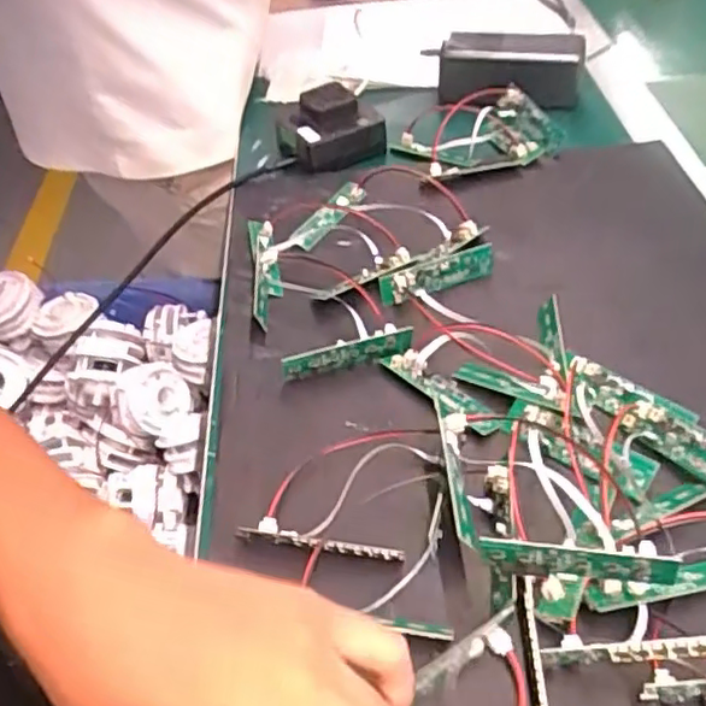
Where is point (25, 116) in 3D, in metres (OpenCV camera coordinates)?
(-0.305, -0.221, 0.689)

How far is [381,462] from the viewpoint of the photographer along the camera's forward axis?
39.4cm

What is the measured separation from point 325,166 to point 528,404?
0.920 feet

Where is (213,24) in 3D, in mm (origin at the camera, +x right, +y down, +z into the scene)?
(-113, -267, 600)

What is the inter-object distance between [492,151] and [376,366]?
0.729 feet

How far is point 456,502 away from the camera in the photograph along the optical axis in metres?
0.35

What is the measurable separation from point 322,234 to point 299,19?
1.027 ft

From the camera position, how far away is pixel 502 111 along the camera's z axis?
574 millimetres

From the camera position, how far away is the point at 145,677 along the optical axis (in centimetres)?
23.1

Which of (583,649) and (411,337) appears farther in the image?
(411,337)

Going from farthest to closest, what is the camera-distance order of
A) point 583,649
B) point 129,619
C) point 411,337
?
1. point 411,337
2. point 583,649
3. point 129,619

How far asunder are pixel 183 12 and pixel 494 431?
421mm

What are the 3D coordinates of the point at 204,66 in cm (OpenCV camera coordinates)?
(-12.2, -23.4, 60.5)

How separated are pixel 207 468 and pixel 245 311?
11.6cm

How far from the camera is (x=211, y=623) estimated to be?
9.51 inches

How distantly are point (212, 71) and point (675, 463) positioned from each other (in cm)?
46.6

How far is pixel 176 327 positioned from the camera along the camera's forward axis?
77.7 cm

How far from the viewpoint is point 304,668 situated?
23.8 cm

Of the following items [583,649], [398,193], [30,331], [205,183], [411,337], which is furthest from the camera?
[30,331]

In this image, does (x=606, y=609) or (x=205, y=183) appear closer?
(x=606, y=609)

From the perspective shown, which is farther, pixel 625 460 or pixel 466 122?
pixel 466 122

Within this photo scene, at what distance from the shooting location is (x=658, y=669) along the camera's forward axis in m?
0.31

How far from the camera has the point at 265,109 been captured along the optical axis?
0.66 meters
